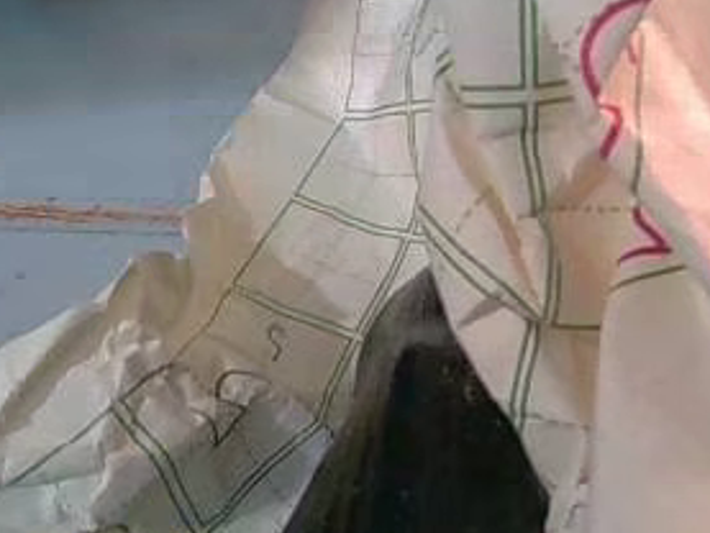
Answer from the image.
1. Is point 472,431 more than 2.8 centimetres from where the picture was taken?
yes
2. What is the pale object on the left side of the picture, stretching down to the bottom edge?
It is crumpled paper printed with a pattern of lines.
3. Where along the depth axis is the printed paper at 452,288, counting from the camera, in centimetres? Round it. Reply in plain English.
That's 7 centimetres.
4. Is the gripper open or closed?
It isn't possible to tell, because no pair of gripper fingers can be clearly made out.
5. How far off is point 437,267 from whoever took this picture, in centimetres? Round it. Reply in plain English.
Depth: 7 centimetres.
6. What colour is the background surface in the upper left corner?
It is a blue-grey colour.
